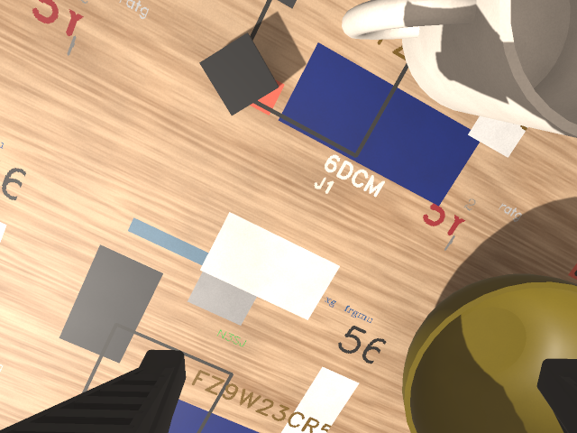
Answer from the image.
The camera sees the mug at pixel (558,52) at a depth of 0.235 m.
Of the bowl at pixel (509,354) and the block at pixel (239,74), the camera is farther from the bowl.
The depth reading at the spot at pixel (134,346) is 0.286 m.
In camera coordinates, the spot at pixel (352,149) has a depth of 0.252 m.
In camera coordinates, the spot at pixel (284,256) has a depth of 0.270 m.
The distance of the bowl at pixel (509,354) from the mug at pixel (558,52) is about 0.174 m.
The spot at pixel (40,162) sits 0.253 m from the camera.
